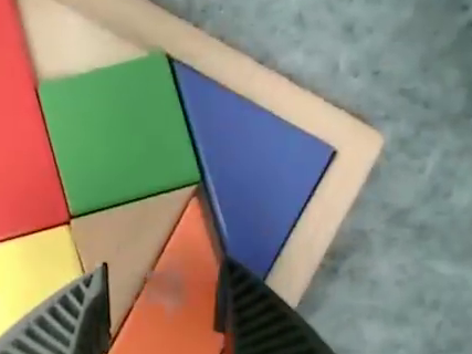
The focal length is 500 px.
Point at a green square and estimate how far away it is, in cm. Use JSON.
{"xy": [115, 134], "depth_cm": 13.2}
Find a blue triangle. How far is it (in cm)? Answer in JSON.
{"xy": [253, 174], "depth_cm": 13.2}
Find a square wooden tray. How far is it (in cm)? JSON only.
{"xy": [253, 84], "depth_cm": 13.3}
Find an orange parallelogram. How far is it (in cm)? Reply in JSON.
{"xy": [165, 351], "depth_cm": 12.7}
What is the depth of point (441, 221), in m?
0.14
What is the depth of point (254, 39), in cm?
14.3
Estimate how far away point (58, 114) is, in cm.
13.2
